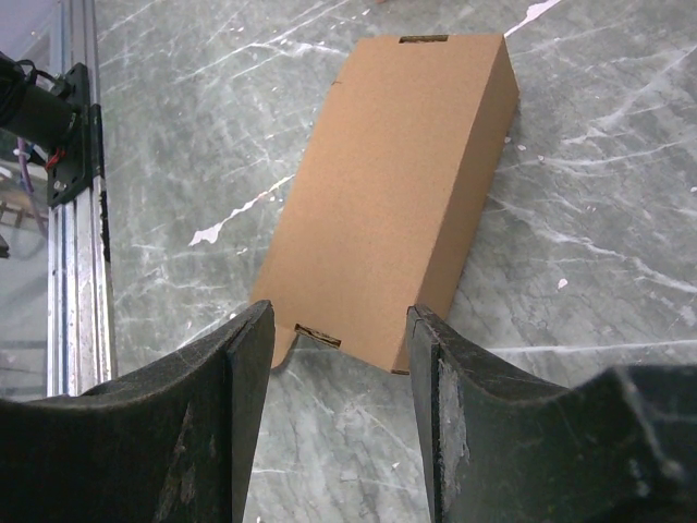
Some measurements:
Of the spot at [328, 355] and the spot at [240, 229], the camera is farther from the spot at [240, 229].
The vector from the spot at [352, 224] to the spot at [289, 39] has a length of 23.7 cm.
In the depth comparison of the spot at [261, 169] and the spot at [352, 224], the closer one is the spot at [352, 224].
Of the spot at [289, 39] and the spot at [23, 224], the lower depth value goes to the spot at [289, 39].
